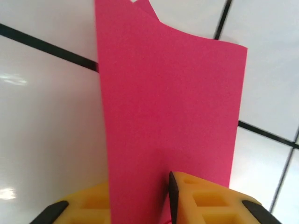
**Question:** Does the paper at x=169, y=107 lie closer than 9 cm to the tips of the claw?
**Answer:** Yes.

